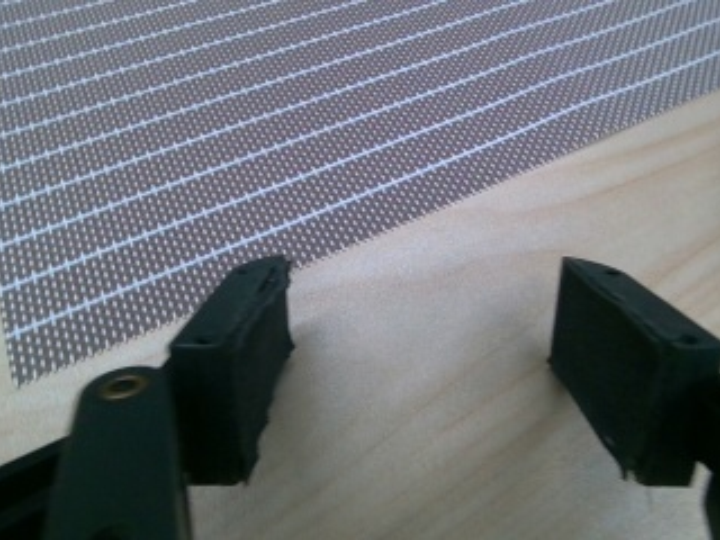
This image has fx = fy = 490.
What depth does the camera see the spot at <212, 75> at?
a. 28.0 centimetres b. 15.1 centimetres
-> b
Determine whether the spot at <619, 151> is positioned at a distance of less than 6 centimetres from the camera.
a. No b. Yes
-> a
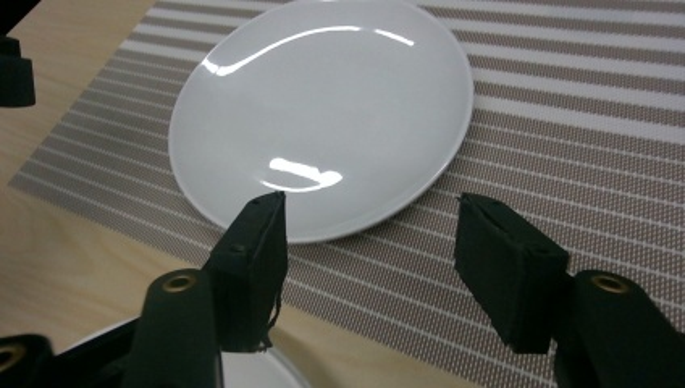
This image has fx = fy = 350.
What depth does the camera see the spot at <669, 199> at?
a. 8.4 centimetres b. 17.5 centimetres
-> b
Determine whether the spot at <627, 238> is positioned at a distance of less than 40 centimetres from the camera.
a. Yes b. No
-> a
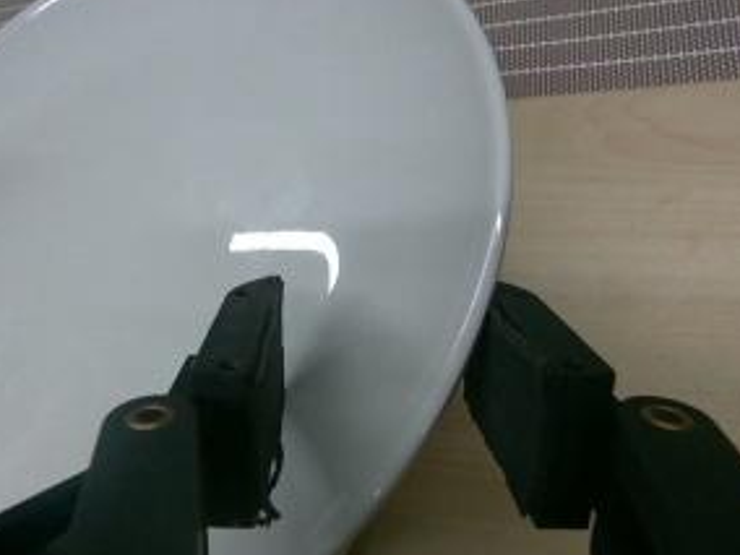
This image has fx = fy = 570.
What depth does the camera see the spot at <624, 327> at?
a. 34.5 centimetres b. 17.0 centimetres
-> b
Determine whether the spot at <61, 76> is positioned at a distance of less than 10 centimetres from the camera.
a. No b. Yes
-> a
